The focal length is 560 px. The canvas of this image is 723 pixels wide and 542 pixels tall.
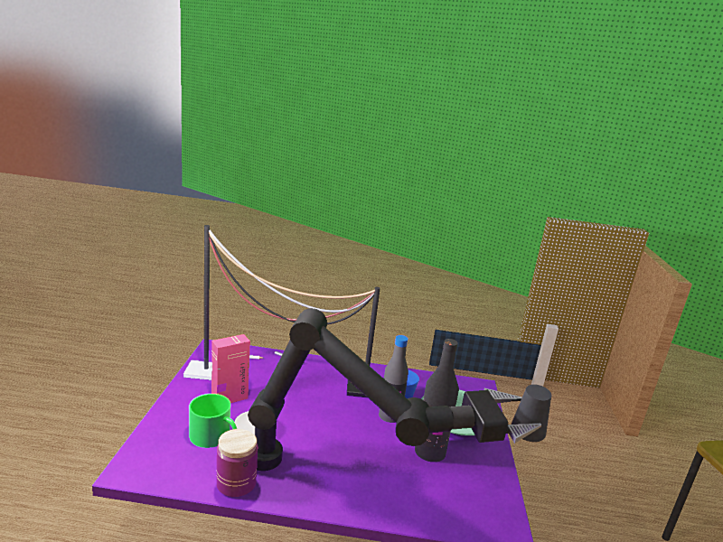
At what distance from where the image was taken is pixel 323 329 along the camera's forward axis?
1099 millimetres

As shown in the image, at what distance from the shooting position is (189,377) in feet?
4.96

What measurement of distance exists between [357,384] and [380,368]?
616 millimetres

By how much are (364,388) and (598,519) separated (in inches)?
69.19

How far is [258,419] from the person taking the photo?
117.5 centimetres

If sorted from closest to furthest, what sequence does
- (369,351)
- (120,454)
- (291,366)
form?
(291,366)
(120,454)
(369,351)

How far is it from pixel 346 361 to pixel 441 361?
27.4cm

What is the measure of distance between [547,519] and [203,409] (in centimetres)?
161.0

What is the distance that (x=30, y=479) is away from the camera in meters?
2.16

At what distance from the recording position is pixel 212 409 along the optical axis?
4.380ft

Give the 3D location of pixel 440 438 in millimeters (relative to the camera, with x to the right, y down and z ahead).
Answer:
(183, 387, 1282)

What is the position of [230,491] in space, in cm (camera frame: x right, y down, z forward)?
(-26.6, 45.0, 113.0)

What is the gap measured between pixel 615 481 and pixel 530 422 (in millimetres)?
1778

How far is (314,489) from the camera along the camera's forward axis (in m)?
1.19

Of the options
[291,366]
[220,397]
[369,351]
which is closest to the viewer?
[291,366]

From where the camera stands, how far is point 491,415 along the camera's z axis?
3.410ft

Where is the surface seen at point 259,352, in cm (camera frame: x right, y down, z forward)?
(-30.7, 24.7, 167.7)

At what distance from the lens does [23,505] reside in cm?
204.1

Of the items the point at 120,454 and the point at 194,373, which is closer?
the point at 120,454

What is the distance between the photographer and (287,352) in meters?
1.12

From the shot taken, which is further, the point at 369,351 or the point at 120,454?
the point at 369,351

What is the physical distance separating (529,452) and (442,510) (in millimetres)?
1637

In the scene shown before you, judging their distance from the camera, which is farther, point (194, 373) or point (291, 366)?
point (194, 373)
